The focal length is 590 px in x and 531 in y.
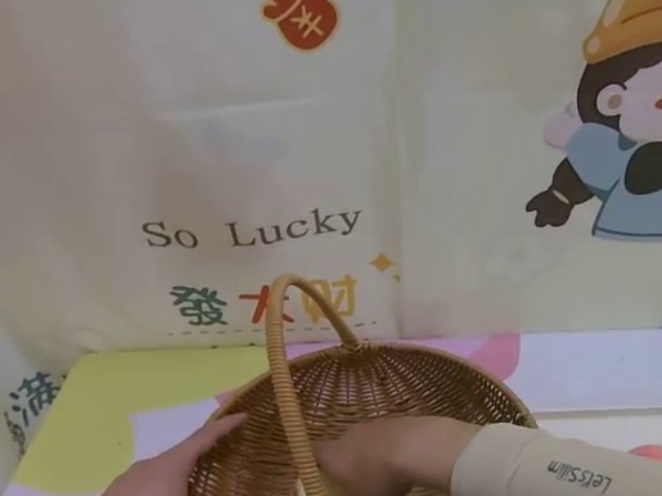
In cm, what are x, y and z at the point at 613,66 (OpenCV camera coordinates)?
(25.2, -18.2, 51.7)

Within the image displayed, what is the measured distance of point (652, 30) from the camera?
0.491m

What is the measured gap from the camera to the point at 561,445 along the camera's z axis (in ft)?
1.011

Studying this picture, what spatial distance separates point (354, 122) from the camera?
1.851ft

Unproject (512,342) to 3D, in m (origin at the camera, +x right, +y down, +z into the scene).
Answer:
(0.219, 0.126, 0.689)

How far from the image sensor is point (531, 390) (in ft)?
1.998

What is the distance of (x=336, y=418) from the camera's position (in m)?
0.572

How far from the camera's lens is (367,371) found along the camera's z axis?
562 millimetres

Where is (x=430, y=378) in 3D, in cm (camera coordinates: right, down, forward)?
(9.4, 14.0, 55.7)

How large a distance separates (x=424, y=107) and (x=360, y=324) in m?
0.292

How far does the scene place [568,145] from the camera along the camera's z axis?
560 millimetres

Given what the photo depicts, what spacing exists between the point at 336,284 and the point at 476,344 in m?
0.192

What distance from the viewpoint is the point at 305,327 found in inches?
27.56

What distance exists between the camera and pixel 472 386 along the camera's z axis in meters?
0.527
